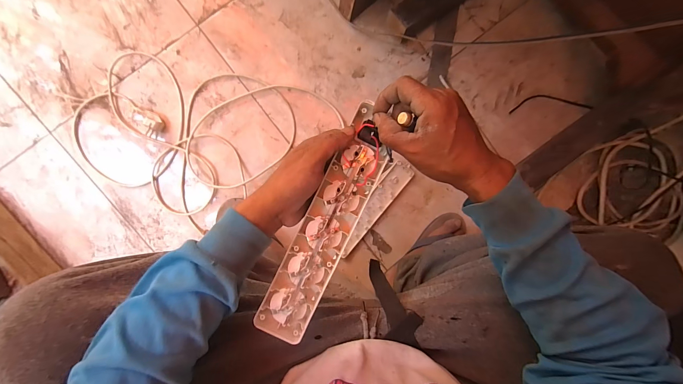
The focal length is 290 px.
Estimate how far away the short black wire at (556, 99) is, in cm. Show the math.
Edges: (509, 111), (593, 106)
Physical size ≈ 21.3 cm
Apparent size = √((593 - 509)² + (111 - 106)²) = 84 px
Distance = focal length × physical size / apparent size = 290 × 21.3 / 84 = 73.5 cm
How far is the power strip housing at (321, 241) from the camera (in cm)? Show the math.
Edges: (375, 138), (278, 338)
Physical size ≈ 25.2 cm
Apparent size = √((375 - 278)² + (338 - 138)²) = 222 px
Distance = focal length × physical size / apparent size = 290 × 25.2 / 222 = 32.9 cm
